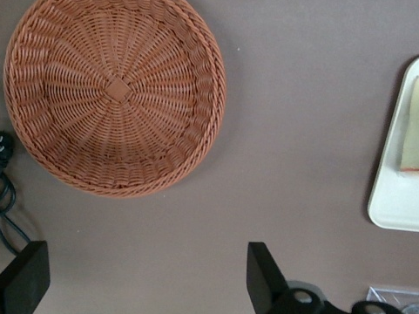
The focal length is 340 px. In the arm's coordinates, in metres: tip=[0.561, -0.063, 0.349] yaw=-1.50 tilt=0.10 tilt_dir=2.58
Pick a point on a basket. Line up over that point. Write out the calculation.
Basket: at (117, 82)
Going straight down, the gripper lands at: (179, 118)
Error right in the image ~ -0.086 m
Error up in the image ~ 0.052 m
Image right, in the arm's axes = (cos(yaw), sin(yaw)) = (cos(-1.50), sin(-1.50)) = (0.071, -0.997)
Image up, in the arm's axes = (-sin(yaw), cos(yaw)) = (0.997, 0.071)
Move = error right * image right + error up * image up = -0.086 * (0.071, -0.997) + 0.052 * (0.997, 0.071) = (0.046, 0.089) m
Target = tip + move = (0.561, -0.063) + (0.046, 0.089) = (0.607, 0.026) m
Length of the move = sqrt(0.046**2 + 0.089**2) = 0.100 m
Already lined up (within 0.02 m)? 0.100 >= 0.02, so no
